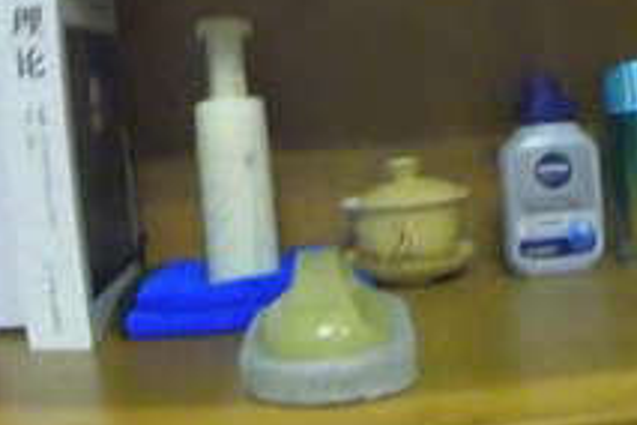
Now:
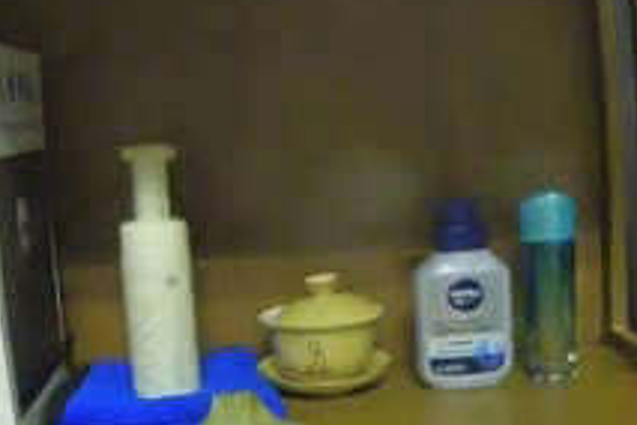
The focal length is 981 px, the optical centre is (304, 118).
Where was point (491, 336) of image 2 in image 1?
[582, 215]
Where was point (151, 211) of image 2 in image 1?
[226, 89]
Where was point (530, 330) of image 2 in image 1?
[622, 211]
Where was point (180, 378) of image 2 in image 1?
[259, 260]
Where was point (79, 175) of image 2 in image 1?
[152, 76]
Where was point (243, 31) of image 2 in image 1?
out of view
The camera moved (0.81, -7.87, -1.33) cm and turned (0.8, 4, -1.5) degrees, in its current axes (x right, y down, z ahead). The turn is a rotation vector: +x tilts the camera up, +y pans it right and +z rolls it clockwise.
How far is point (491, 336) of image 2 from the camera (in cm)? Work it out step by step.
Same point in image 1: (582, 215)
Lens distortion: too large to triangulate
Depth ≈ 60.8 cm
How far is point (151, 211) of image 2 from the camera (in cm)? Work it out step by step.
Same point in image 1: (226, 89)
Lens distortion: too large to triangulate
Depth ≈ 60.5 cm
